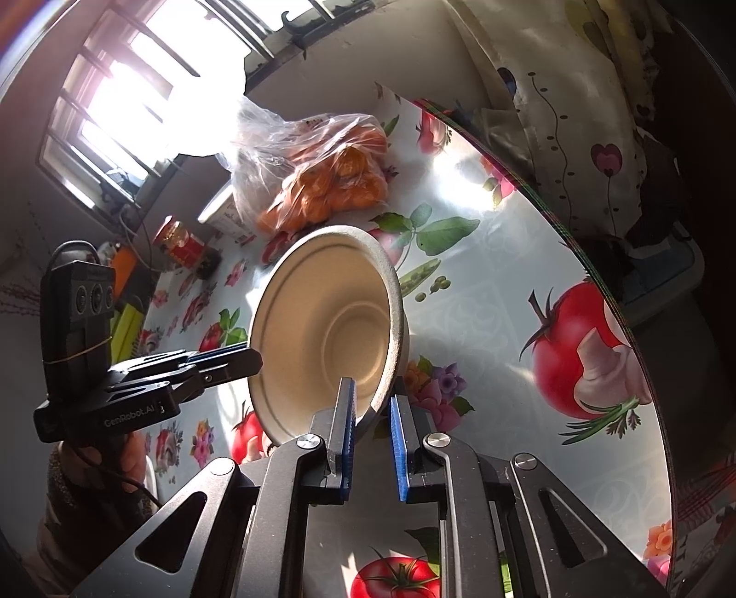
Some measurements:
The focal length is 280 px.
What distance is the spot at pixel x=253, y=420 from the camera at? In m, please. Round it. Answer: Approx. 0.22 m.
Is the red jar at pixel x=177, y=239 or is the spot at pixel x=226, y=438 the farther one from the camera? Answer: The red jar at pixel x=177, y=239.
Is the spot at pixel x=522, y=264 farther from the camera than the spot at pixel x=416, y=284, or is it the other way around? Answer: The spot at pixel x=416, y=284.
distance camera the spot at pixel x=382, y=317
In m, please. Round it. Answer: Approx. 0.17 m.
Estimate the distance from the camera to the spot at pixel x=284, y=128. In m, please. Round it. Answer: Approx. 0.28 m.
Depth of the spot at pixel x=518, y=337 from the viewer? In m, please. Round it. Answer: Approx. 0.14 m.
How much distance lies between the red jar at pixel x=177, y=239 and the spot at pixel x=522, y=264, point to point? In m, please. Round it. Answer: Approx. 0.52 m.
